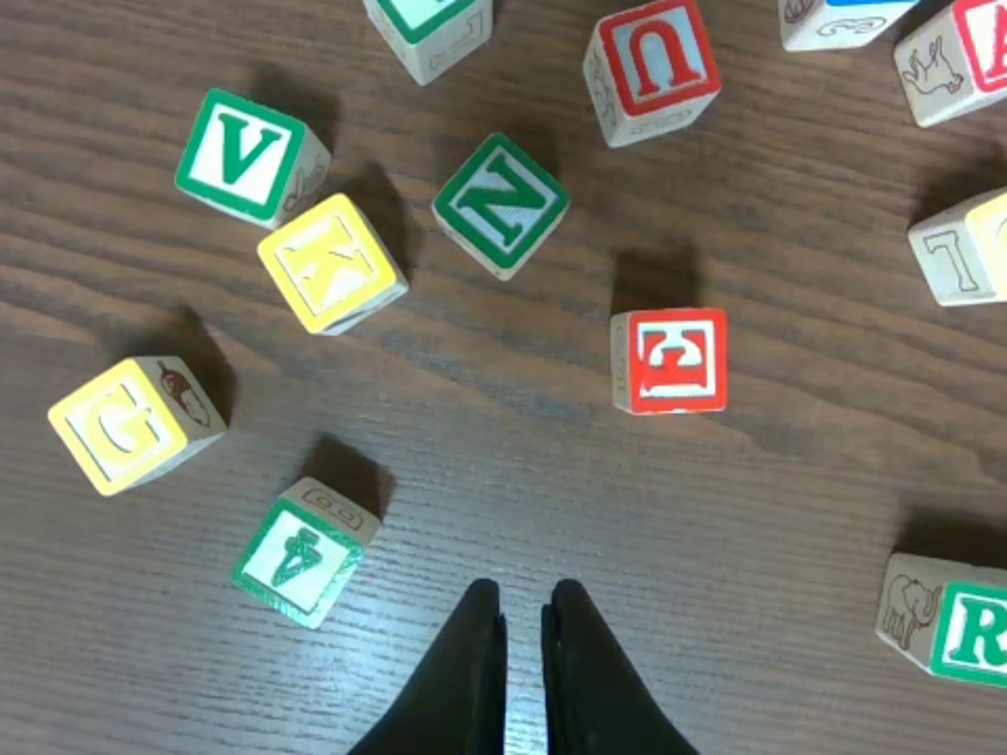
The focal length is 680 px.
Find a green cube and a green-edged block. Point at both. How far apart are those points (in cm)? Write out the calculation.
Green cube: pixel (254, 164), depth ~ 19.1 cm
Green-edged block: pixel (502, 202), depth ~ 19.4 cm
Offset across the image ~ 7.0 cm
Depth offset = 19.4 - 19.1 = 0.3 cm
Total distance = sqrt(offset across the image**2 + depth offset**2) = sqrt(7.0**2 + 0.3**2) = 7.0 cm
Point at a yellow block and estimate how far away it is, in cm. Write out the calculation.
Pixel: (326, 259)
Opposite edges: (297, 217), (359, 310)
Apparent size = sqrt((359 - 297)**2 + (310 - 217)**2) = 112 px
Real size ~ 3.1 cm
Distance = focal length * real size / apparent size = 680 * 3.1 / 112 = 18.8 cm
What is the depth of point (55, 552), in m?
0.223
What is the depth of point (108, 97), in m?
0.218
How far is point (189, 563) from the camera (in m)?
0.225
